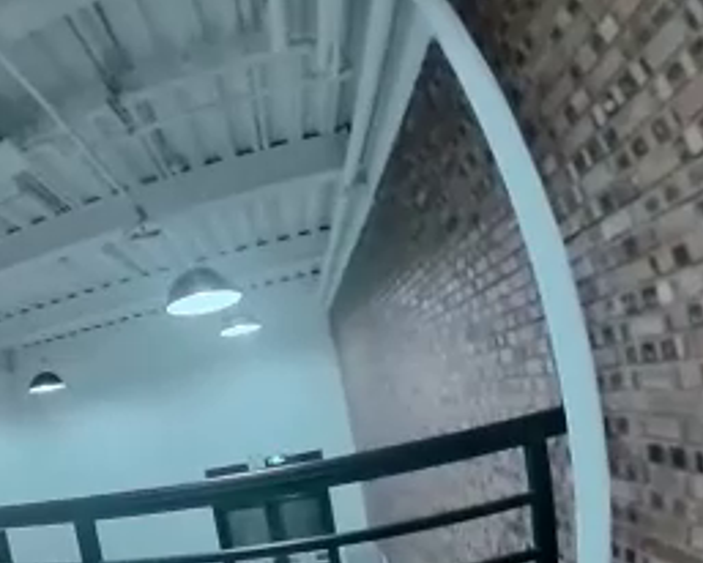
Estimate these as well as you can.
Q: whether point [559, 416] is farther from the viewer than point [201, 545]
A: No
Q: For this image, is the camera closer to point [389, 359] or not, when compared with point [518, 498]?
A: No
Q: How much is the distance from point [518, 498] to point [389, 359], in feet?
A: 7.8 ft
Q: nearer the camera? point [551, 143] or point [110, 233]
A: Point [551, 143]
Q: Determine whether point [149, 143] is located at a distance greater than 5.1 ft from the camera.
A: Yes
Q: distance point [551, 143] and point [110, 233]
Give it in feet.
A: 9.3 ft
